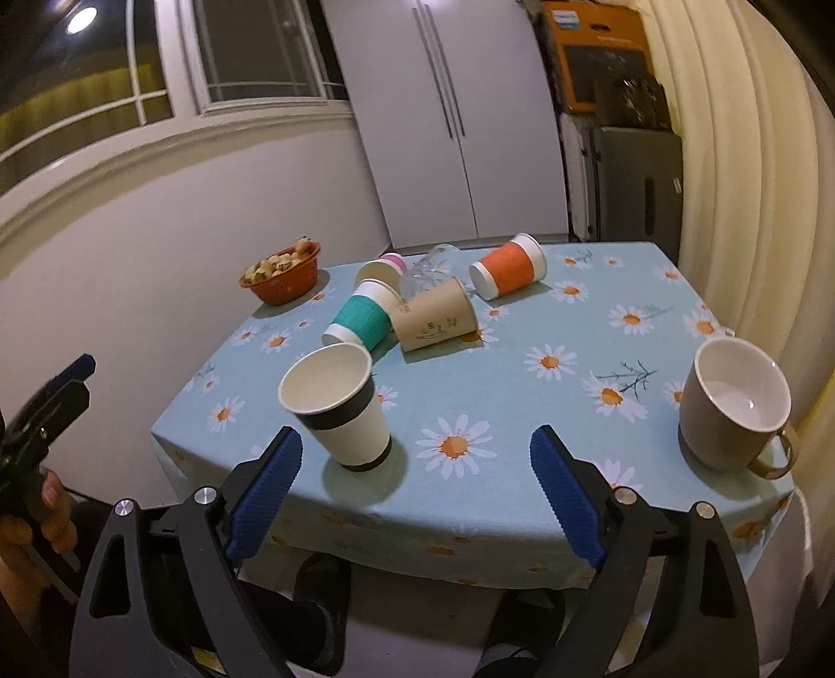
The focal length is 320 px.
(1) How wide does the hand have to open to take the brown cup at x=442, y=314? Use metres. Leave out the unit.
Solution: 0.057
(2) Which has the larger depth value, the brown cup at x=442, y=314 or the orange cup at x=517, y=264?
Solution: orange cup
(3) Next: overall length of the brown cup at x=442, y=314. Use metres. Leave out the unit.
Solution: 0.088
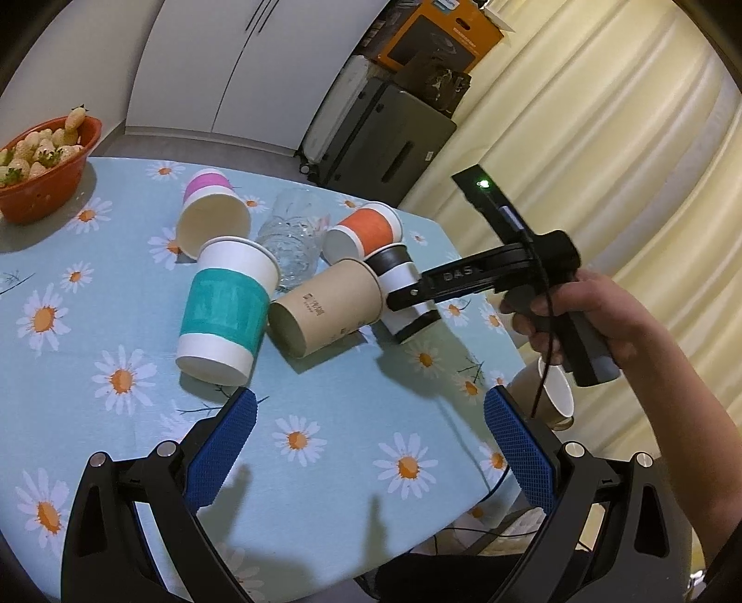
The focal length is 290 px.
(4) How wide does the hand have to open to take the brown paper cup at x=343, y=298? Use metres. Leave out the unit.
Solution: 0.054
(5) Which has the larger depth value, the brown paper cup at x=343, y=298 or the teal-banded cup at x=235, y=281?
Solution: brown paper cup
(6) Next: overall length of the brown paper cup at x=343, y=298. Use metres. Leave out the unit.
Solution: 0.105
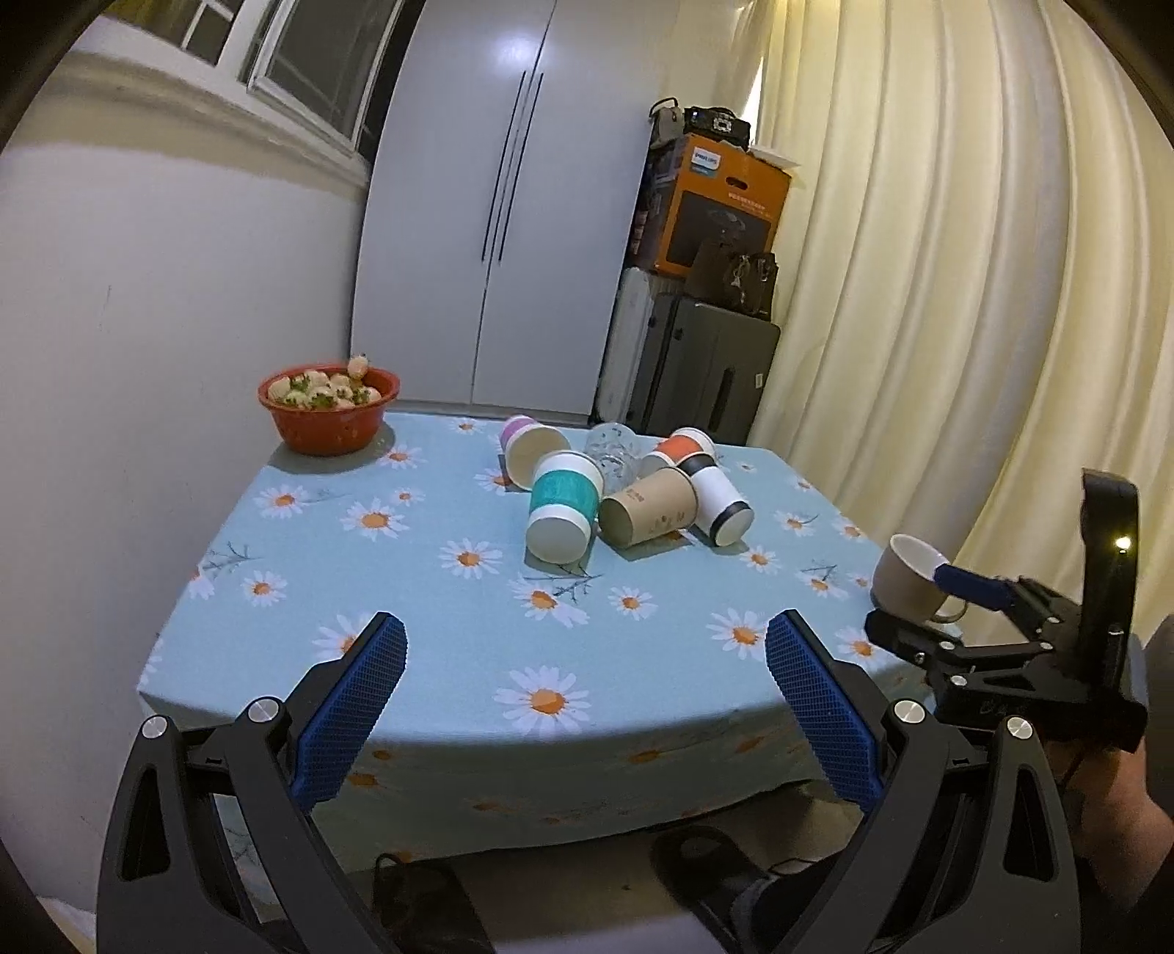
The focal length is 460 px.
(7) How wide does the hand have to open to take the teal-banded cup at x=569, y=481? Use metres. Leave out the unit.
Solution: 0.059
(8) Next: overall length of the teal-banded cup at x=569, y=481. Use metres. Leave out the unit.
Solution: 0.110
